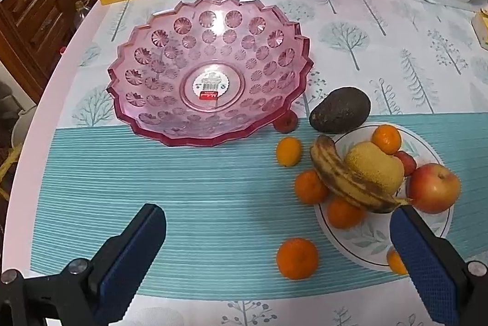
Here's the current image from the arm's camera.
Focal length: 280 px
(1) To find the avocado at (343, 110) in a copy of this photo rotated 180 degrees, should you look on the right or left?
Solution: left
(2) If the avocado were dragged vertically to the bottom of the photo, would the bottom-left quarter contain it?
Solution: no
